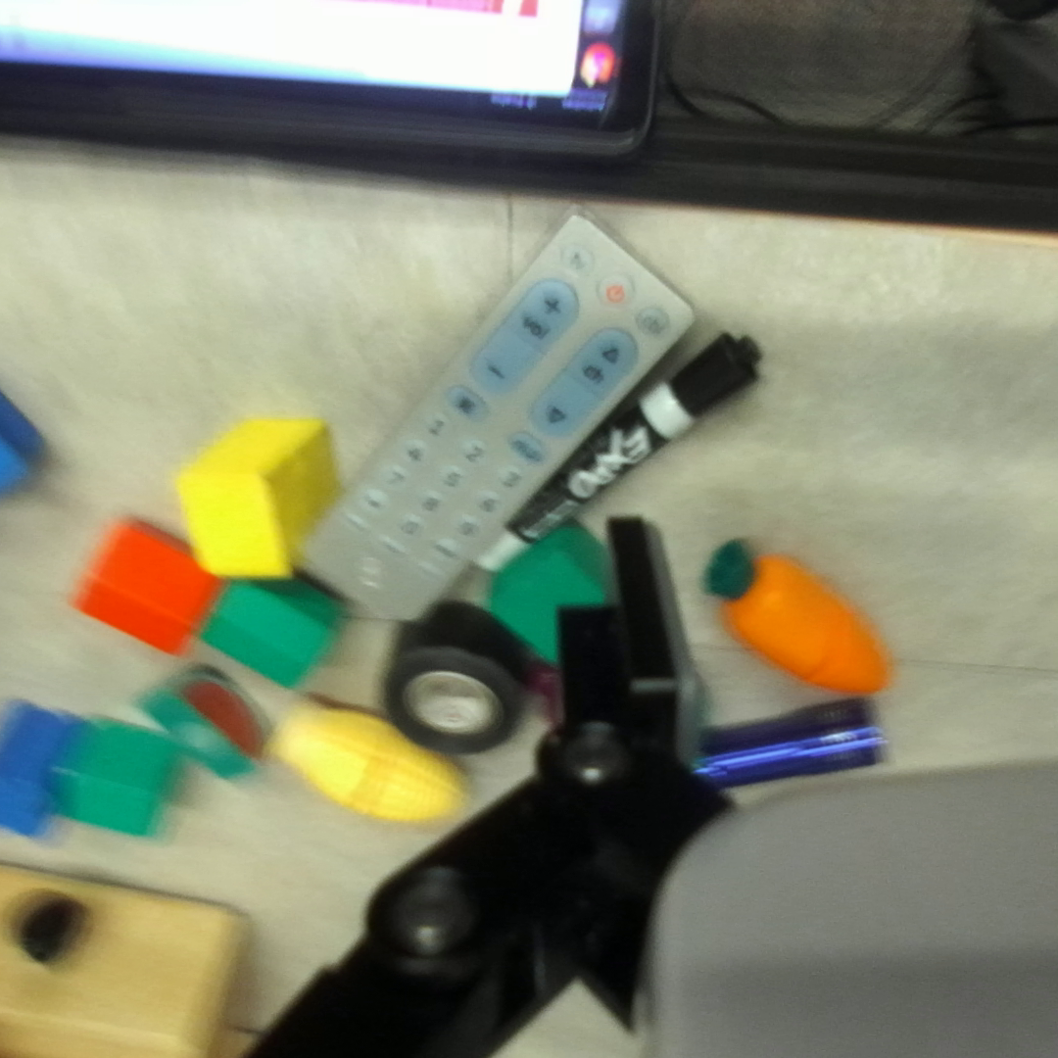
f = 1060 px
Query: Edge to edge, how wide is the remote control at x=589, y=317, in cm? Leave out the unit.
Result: 4.7
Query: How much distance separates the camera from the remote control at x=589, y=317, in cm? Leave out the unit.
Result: 32.0
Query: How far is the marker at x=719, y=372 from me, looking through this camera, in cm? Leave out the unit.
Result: 32.4
